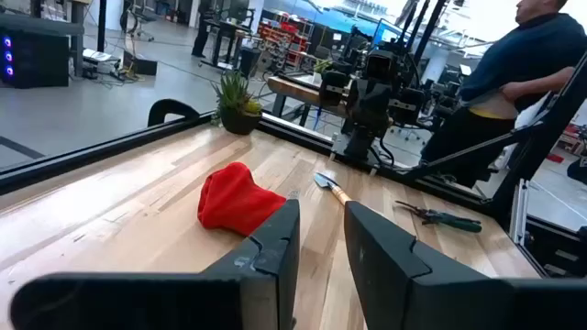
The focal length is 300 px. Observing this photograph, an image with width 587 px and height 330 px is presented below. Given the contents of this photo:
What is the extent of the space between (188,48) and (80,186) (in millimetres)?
5146

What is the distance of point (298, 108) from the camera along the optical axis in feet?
8.075

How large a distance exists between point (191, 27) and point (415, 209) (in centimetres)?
525.3

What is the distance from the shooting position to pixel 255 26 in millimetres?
4137

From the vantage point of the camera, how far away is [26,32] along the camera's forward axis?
8.202ft

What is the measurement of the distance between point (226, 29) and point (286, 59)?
1.066 meters

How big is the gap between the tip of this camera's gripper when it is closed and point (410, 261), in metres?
0.048

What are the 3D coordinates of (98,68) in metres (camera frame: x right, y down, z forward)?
(-2.275, -1.150, 3.399)

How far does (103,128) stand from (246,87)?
7.251 ft

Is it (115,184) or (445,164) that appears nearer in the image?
(115,184)

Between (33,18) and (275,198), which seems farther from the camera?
(33,18)

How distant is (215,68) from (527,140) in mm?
4630

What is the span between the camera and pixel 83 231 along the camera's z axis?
0.314 m

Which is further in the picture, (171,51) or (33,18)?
(171,51)

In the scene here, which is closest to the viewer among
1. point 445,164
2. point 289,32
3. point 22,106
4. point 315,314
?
point 315,314

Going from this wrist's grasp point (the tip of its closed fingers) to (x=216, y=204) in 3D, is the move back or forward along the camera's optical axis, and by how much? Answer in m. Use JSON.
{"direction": "forward", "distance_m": 0.256}

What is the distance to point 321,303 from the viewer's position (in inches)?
12.63

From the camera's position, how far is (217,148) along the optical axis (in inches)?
24.32

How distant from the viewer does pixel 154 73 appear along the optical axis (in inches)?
165.60

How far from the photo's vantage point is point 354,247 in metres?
0.092

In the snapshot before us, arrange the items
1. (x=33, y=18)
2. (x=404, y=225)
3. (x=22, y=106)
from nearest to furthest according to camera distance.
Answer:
(x=404, y=225) < (x=22, y=106) < (x=33, y=18)

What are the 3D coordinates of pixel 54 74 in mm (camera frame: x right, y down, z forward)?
(-2291, -885, 2793)

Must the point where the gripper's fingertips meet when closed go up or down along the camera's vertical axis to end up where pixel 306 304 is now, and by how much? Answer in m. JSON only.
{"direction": "down", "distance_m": 0.126}

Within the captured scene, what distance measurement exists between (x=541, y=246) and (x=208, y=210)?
82.4 cm

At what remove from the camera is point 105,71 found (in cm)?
349.9

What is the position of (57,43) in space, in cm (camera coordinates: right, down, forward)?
(-221.1, -115.4, 272.8)

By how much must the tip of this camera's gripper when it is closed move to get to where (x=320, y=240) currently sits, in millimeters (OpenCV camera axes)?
(26, 86, 317)
